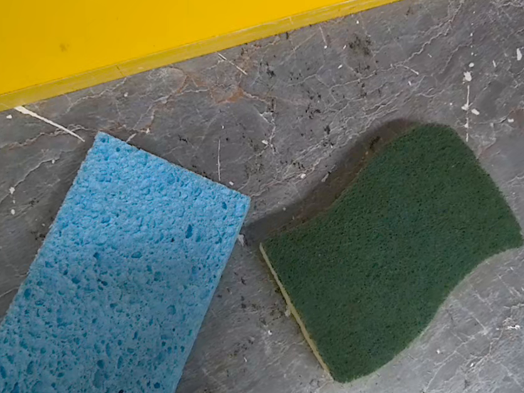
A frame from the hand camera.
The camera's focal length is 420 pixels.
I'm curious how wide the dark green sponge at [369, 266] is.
64 mm
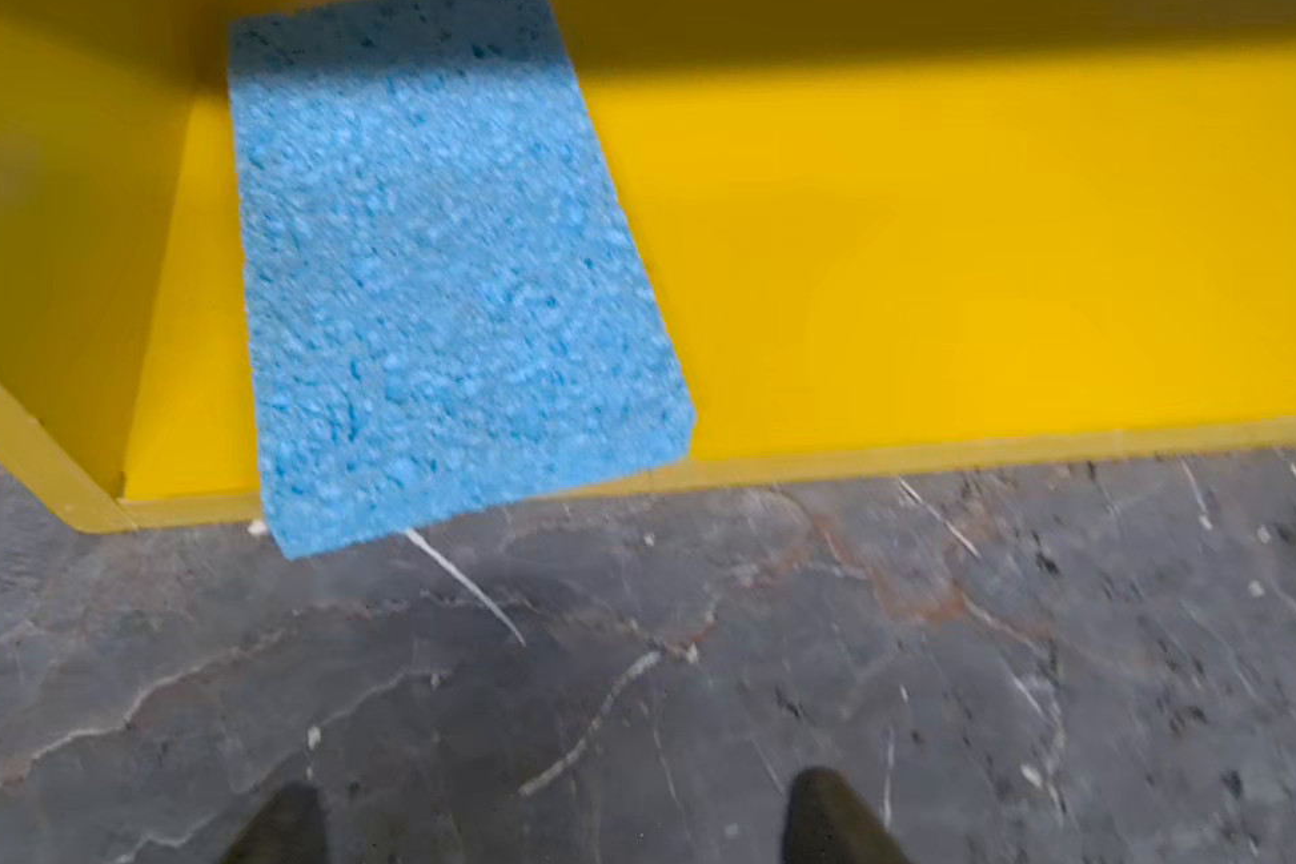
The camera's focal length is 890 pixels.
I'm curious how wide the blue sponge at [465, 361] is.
75 mm
